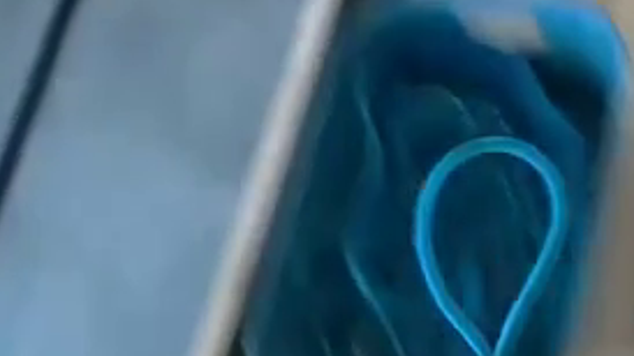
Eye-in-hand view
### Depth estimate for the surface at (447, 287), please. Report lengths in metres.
0.26 metres

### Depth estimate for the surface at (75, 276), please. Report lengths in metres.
1.58 metres

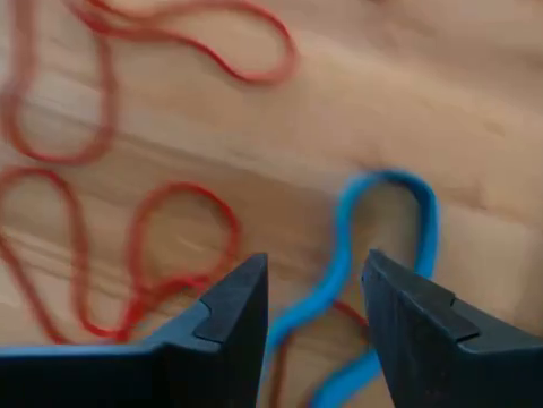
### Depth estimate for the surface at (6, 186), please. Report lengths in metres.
0.14 metres

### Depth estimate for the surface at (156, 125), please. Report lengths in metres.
0.14 metres

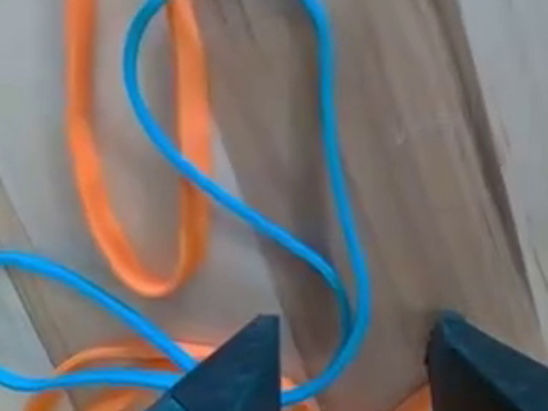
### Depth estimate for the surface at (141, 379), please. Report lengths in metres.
0.12 metres

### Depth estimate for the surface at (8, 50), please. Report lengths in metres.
0.11 metres

